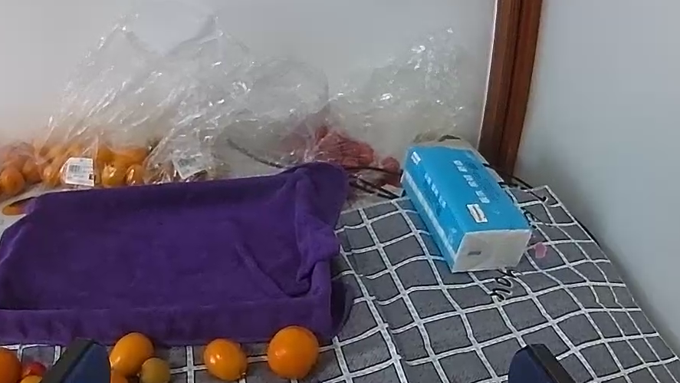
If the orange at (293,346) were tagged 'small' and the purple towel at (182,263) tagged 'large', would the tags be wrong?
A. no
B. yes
A. no
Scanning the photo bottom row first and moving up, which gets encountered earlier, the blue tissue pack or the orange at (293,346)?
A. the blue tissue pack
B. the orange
B. the orange
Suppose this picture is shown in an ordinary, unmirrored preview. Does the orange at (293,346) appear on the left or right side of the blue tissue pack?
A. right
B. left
B. left
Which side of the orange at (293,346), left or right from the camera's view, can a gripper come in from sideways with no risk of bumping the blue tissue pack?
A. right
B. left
B. left
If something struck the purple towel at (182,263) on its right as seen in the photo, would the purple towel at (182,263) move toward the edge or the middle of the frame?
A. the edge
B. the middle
A. the edge
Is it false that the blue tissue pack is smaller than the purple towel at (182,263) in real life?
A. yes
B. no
B. no
